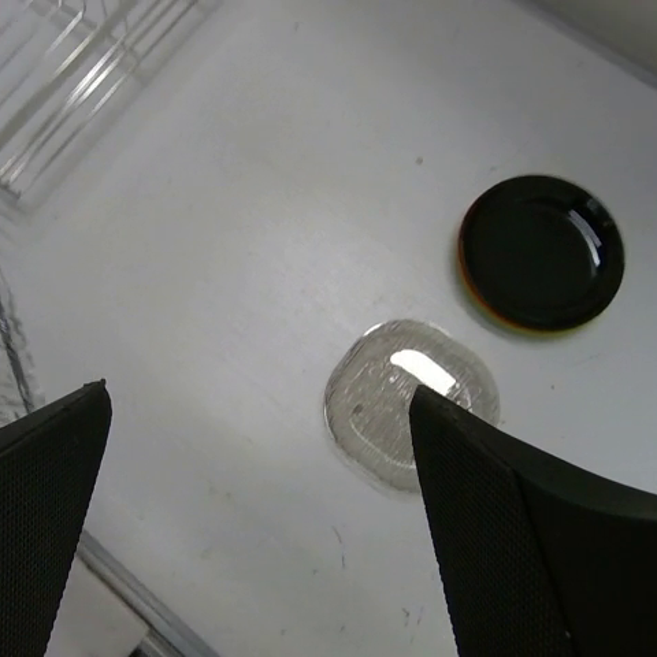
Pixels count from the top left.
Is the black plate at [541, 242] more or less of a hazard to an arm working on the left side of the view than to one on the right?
less

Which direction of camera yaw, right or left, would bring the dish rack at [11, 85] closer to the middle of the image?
left

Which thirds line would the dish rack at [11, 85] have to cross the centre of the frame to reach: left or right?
right

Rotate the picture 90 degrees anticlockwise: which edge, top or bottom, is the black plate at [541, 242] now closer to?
top

